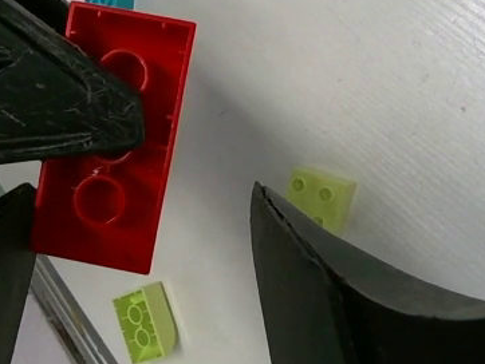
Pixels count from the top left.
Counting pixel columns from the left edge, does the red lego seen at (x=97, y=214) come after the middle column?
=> no
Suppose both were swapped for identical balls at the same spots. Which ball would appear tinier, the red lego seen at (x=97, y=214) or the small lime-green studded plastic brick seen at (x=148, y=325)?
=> the small lime-green studded plastic brick
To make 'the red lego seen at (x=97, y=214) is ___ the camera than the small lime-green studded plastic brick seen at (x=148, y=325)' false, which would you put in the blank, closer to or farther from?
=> farther from
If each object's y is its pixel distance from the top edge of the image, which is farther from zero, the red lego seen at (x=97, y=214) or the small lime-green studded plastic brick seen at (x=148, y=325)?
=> the small lime-green studded plastic brick
